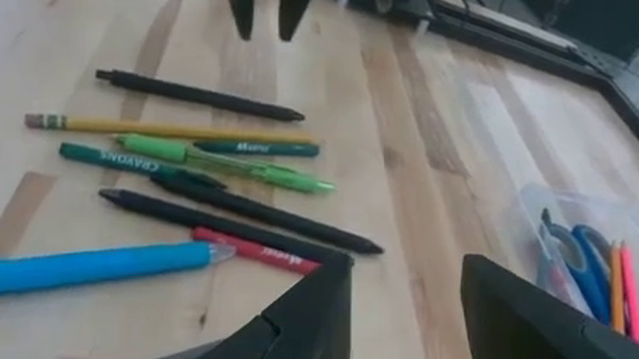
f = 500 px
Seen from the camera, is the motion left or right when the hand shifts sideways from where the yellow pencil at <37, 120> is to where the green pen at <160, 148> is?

right

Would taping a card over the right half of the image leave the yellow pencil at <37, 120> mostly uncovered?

yes

